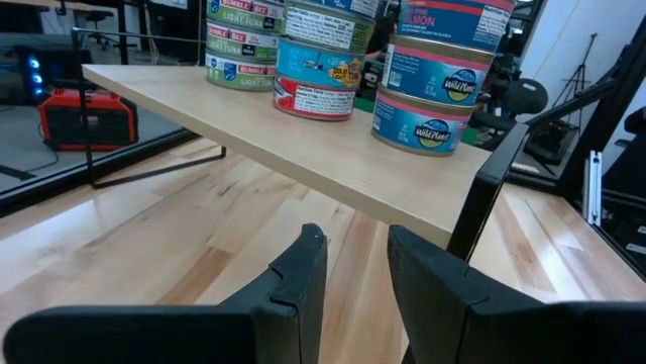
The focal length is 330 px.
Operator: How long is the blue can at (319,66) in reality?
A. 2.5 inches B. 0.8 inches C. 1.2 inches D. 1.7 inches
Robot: A
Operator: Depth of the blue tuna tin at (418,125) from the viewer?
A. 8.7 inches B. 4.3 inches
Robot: A
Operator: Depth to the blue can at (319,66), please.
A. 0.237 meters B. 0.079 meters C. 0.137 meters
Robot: A
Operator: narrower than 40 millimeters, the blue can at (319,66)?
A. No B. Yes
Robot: B
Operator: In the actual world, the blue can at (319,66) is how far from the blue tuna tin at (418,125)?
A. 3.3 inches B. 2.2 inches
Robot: A
